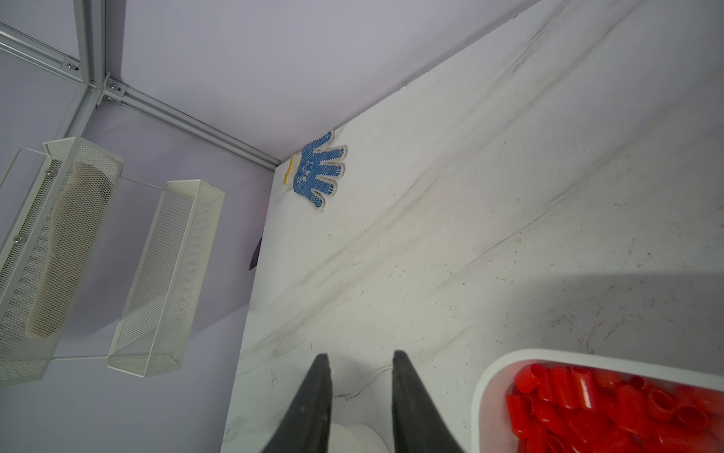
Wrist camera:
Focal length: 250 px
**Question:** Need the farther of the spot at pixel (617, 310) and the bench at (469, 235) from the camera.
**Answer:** the bench at (469, 235)

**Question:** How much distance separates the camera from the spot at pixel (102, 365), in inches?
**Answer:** about 19.0 in

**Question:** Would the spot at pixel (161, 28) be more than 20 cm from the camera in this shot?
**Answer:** yes

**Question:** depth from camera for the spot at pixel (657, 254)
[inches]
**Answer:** about 7.0 in

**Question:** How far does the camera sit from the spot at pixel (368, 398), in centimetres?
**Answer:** about 31.6 cm

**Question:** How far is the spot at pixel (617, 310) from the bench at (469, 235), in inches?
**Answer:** about 4.8 in

